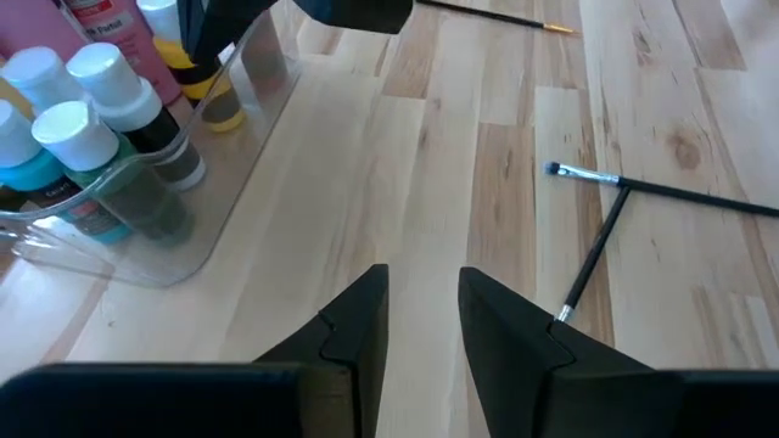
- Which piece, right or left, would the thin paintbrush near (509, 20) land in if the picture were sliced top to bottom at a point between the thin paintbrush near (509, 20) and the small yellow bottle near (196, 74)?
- right
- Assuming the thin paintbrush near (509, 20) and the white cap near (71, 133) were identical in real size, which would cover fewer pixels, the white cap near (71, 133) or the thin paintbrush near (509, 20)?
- the thin paintbrush
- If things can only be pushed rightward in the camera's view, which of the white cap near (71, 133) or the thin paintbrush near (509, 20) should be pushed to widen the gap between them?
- the thin paintbrush
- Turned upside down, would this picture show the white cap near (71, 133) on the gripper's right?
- yes
